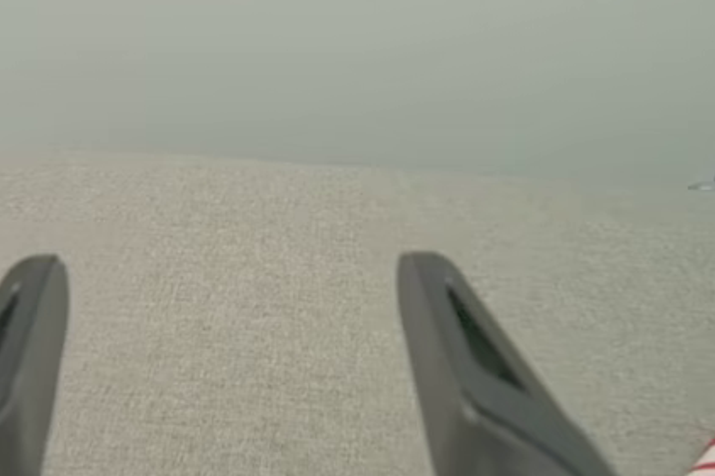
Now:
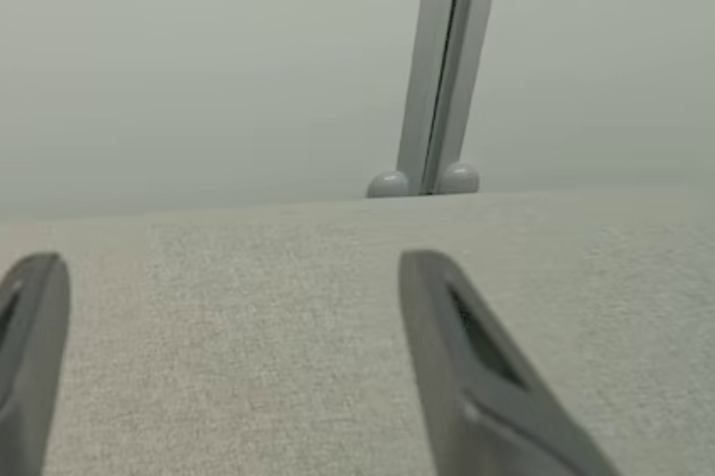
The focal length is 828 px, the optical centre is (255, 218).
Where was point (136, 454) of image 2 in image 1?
[543, 342]
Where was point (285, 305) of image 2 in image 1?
[658, 256]
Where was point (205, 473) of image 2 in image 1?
[606, 366]
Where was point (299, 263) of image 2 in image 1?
[665, 225]
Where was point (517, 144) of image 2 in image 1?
out of view
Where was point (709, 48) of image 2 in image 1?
out of view
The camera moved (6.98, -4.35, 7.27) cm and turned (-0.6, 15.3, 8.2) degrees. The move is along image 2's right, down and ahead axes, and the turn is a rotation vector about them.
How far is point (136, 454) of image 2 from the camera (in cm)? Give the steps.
Match in image 1: (543, 342)
Lens distortion: small
Corrected for the turn = (543, 342) rotated by (0.6, -15.3, -8.2) degrees = (325, 302)
Disparity in x = 325 − 136 = 189 px
Pixels from centre = 325 − 255 = 70 px
Depth = (focal length × move right − pixels from centre × move ahead) / disparity = (828 × 6.98 − 70 × 7.27) / 189 = (5779.44 − 508.9) / 189 = 5270.54 / 189 = 27.9 cm
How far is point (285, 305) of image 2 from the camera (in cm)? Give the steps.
Match in image 1: (658, 256)
Lens distortion: small
Corrected for the turn = (658, 256) rotated by (0.6, -15.3, -8.2) degrees = (412, 206)
Disparity in x = 412 − 285 = 127 px
Pixels from centre = 412 − 255 = 157 px
Depth = (focal length × move right − pixels from centre × move ahead) / disparity = (828 × 6.98 − 157 × 7.27) / 127 = (5779.44 − 1141.39) / 127 = 4638.05 / 127 = 36.5 cm
